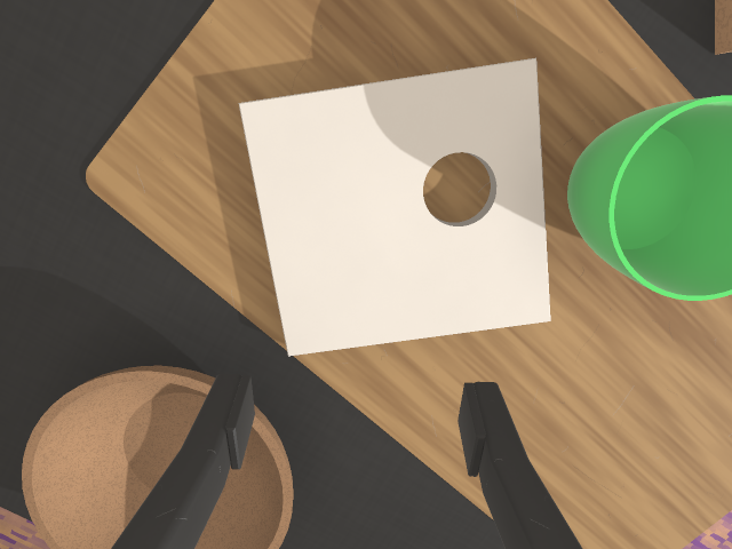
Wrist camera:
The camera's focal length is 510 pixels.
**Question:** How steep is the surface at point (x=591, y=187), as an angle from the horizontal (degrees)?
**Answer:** ~88 degrees

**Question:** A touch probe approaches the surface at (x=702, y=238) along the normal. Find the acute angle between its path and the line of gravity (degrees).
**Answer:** ~80 degrees

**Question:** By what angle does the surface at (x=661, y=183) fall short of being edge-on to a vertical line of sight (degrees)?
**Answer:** ~90 degrees

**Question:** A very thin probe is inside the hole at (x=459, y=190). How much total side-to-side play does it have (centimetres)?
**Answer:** ~3.5 centimeters

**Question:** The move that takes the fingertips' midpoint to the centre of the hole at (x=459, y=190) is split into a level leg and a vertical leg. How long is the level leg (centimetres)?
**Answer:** ~6.6 centimeters

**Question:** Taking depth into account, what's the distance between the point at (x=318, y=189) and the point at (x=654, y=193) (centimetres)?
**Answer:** ~16.6 centimeters

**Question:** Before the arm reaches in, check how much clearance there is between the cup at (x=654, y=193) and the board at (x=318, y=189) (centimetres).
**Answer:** ~1.2 centimeters

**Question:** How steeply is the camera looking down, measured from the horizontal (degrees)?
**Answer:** ~75 degrees

